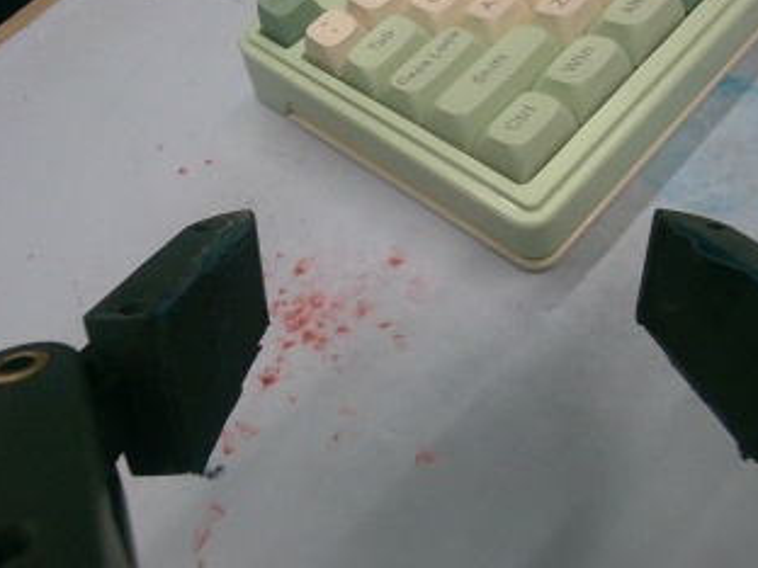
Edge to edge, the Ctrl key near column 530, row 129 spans 2.2cm.
